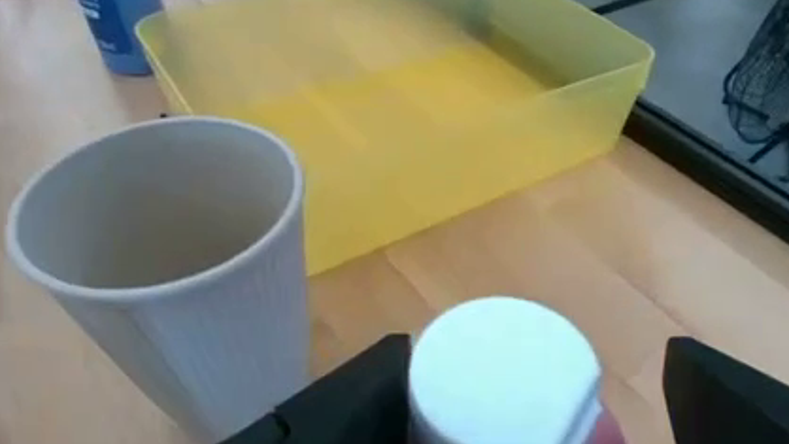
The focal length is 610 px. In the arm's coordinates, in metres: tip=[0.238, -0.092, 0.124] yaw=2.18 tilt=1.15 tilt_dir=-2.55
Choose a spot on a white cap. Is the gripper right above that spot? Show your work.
White cap: pixel (435, 393)
Where the gripper would land: (547, 361)
Gap right in the picture ≈ -0.018 m
Gap up in the picture ≈ -0.019 m
Picture right, in the arm's axes = (cos(yaw), sin(yaw)) = (cos(2.18), sin(2.18)) = (-0.572, 0.820)
Picture up, in the arm's axes = (-sin(yaw), cos(yaw)) = (-0.820, -0.572)
Move = gap right × picture right + gap up × picture up = -0.018 × (-0.572, 0.820) + (-0.019) × (-0.820, -0.572) = (0.026, -0.004) m
Goal = tip + move = (0.238, -0.092) + (0.026, -0.004) = (0.264, -0.096) m
Distance to move = √(0.026² + (-0.004)²) = 0.026 m
Lined up (within 0.02 m)? 0.026 ≥ 0.02, so no
